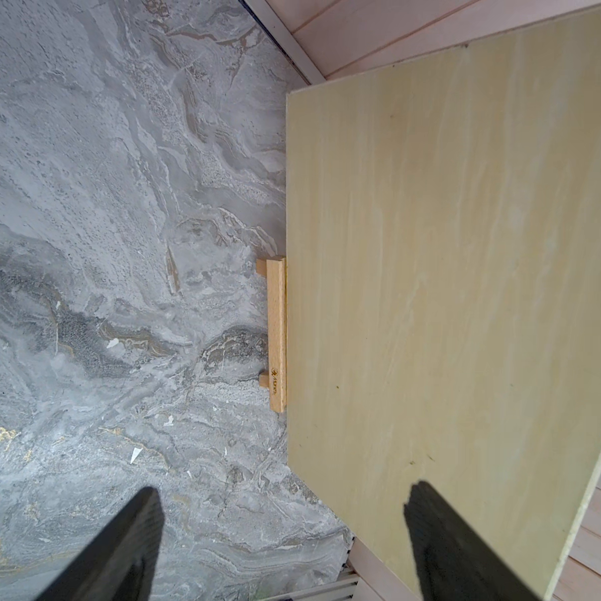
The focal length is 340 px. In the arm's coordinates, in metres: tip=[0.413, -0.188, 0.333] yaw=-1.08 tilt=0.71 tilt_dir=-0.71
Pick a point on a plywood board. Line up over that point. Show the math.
Plywood board: pixel (503, 172)
Going straight down, the gripper lands at: (87, 301)
Error right in the picture ≈ 0.178 m
Error up in the picture ≈ 0.096 m
Picture right, in the arm's axes = (cos(yaw), sin(yaw)) = (cos(-1.08), sin(-1.08)) = (0.471, -0.882)
Picture up, in the arm's axes = (-sin(yaw), cos(yaw)) = (0.882, 0.471)
Move = error right × picture right + error up × picture up = 0.178 × (0.471, -0.882) + 0.096 × (0.882, 0.471) = (0.169, -0.112) m
New position = tip + move = (0.413, -0.188) + (0.169, -0.112) = (0.582, -0.300) m
Length of the move = √(0.169² + (-0.112)²) = 0.203 m
Lined up before moving (within 0.02 m)? 0.203 ≥ 0.02, so no
